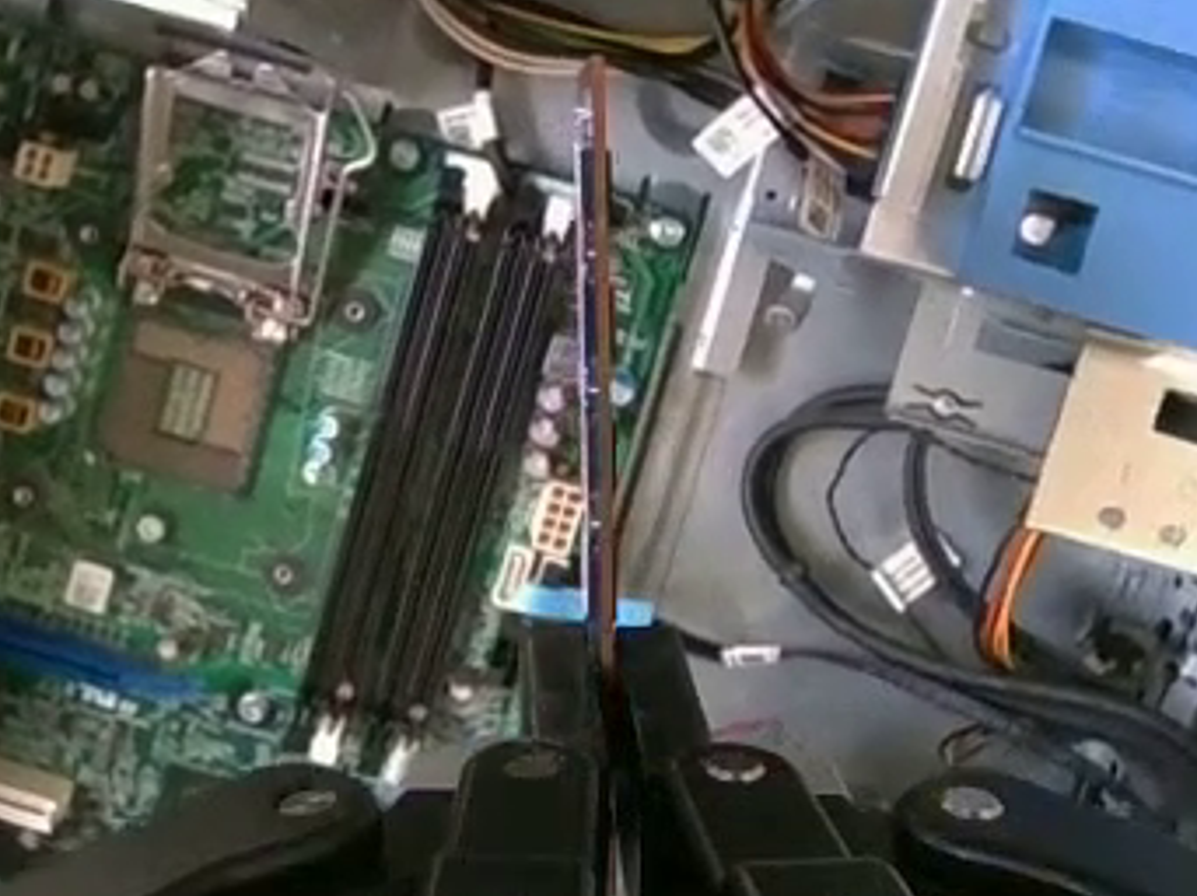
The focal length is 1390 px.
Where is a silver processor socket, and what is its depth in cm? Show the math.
Pixel: (229, 400)
Edge pixels: (113, 380), (262, 419)
Apparent span = sqrt((262 - 113)^2 + (419 - 380)^2) = 154 px
Actual span ≈ 4.2 cm
Distance = focal length * actual span / apparent span = 1390 * 4.2 / 154 = 37.9 cm
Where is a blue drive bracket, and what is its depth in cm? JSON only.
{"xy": [1170, 33], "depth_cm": 20.4}
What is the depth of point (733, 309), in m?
0.369
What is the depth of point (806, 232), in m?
0.326
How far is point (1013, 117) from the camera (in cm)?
20.6
